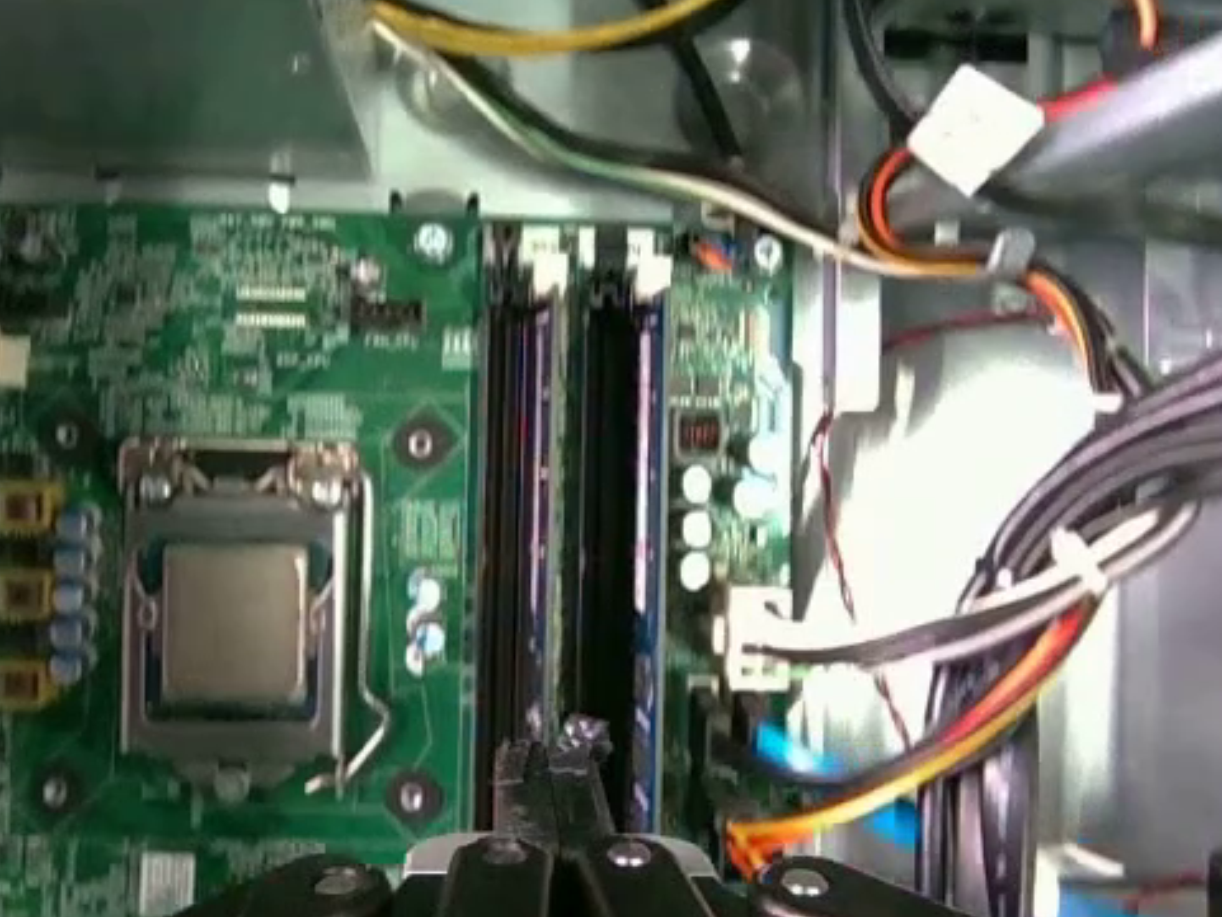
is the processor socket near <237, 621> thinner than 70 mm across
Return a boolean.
true
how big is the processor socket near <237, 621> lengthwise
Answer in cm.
6.7 cm
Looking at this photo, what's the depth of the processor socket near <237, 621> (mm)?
208 mm
